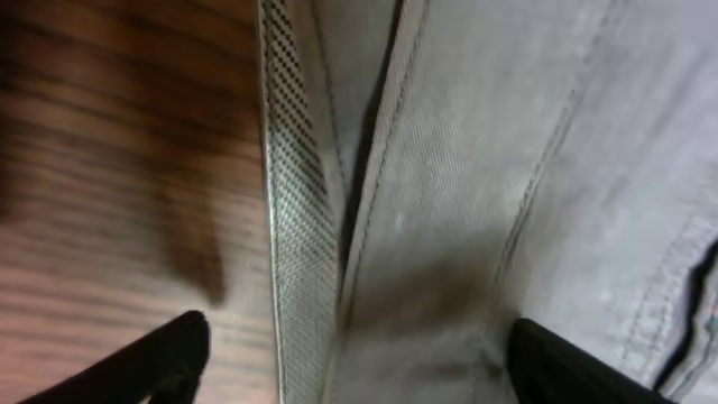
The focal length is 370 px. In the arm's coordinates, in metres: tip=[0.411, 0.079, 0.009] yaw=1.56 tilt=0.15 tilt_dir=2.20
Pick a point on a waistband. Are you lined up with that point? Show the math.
Waistband: pixel (303, 225)
Going straight down, the gripper lands at: (351, 303)
Gap right in the picture ~ -0.013 m
Gap up in the picture ~ 0.026 m
Picture right, in the arm's axes = (cos(yaw), sin(yaw)) = (cos(1.56), sin(1.56)) = (0.011, 1.000)
Picture up, in the arm's axes = (-sin(yaw), cos(yaw)) = (-1.000, 0.011)
Move = gap right * picture right + gap up * picture up = -0.013 * (0.011, 1.000) + 0.026 * (-1.000, 0.011) = (-0.026, -0.013) m
Target = tip + move = (0.411, 0.079) + (-0.026, -0.013) = (0.385, 0.066) m
Distance to move = sqrt((-0.026)**2 + (-0.013)**2) = 0.029 m
Lined up (within 0.02 m)? 0.029 >= 0.02, so no
